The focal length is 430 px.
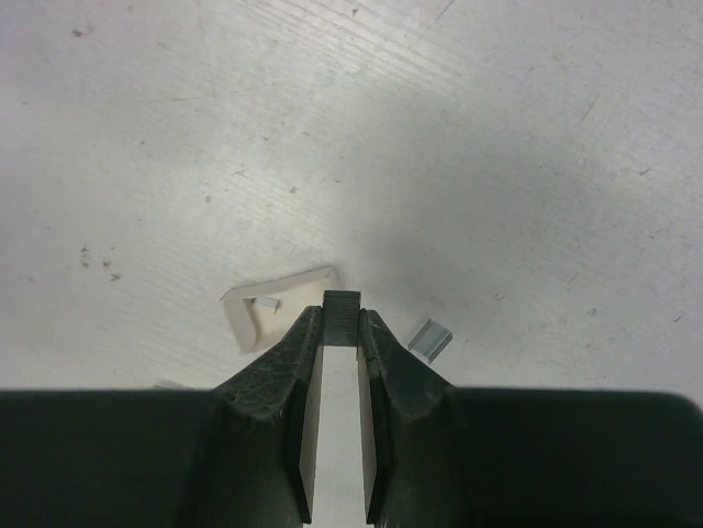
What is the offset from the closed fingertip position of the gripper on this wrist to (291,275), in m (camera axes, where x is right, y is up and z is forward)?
(-0.024, 0.013, 0.055)

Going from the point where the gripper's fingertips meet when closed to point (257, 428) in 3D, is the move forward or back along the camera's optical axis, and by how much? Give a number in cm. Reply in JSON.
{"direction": "back", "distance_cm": 10.6}

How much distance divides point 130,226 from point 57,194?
3.6 centimetres

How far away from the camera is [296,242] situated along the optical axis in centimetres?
19.9

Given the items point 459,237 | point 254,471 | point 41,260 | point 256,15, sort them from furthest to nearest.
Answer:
point 41,260
point 459,237
point 256,15
point 254,471

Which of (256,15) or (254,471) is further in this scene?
(256,15)

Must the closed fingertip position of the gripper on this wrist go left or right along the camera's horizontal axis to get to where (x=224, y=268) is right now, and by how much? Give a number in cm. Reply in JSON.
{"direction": "left", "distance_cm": 5.6}

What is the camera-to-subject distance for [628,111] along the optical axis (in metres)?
0.168

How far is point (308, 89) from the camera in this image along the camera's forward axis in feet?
0.577

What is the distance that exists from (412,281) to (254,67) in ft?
0.373

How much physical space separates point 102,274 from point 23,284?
45 mm

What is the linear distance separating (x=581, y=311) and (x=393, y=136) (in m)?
0.117

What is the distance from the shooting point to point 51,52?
17.9cm

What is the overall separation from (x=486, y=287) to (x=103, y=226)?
7.16 inches

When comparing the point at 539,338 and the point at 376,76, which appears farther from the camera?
the point at 539,338

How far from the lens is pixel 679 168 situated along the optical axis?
174 millimetres

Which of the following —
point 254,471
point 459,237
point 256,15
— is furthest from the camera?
point 459,237

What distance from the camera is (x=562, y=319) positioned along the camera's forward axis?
0.656 ft

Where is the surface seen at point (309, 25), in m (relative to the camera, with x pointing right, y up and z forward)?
(-0.016, 0.092, 0.168)

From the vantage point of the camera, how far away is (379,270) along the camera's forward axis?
7.86 inches

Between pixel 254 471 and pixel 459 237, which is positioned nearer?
pixel 254 471

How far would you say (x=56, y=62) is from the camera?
0.592 ft

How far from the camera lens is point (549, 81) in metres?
0.167

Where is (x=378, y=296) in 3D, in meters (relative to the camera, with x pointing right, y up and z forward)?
(0.014, -0.016, 0.204)

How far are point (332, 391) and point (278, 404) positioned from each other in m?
0.165

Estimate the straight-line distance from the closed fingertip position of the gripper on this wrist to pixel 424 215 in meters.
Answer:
0.066

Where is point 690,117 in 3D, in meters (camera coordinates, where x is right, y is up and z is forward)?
(0.133, 0.057, 0.167)
